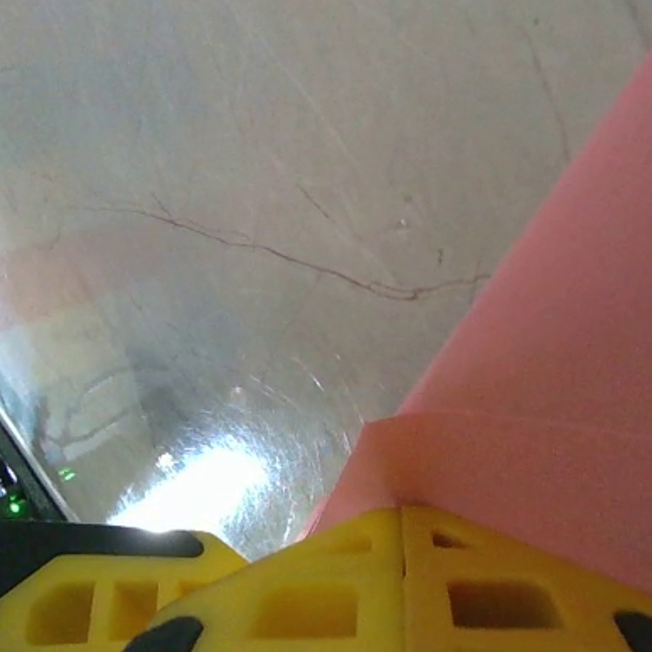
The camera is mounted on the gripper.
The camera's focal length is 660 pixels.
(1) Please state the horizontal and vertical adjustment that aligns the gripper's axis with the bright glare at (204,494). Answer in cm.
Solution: To center the bright glare at (204,494) on the tool axis, the gripper moves 4.9 centimeters to the left and 4.4 centimeters down.
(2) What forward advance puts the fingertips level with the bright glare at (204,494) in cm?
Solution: Projected onto the approach axis, the distance from the fingertips to the bright glare at (204,494) comes to 5.7 centimeters.
